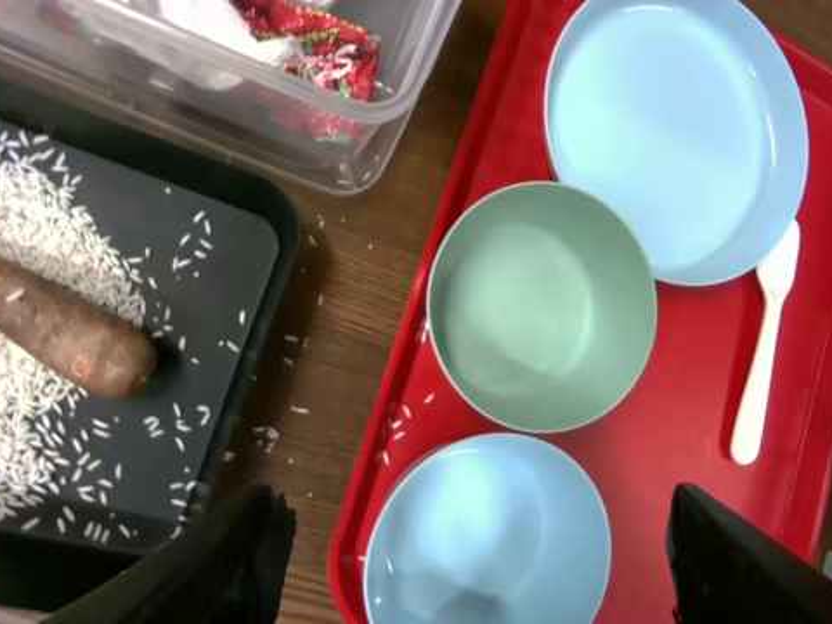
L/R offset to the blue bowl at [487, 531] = Right: 5 mm.
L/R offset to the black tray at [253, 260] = Left: 108 mm.
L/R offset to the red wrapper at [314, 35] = Left: 76 mm.
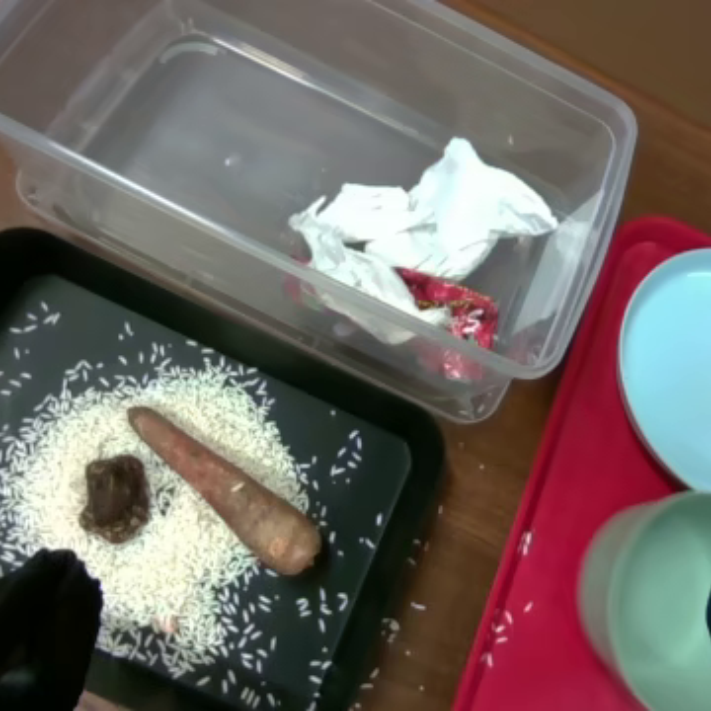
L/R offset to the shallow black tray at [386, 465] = Left: 11 mm.
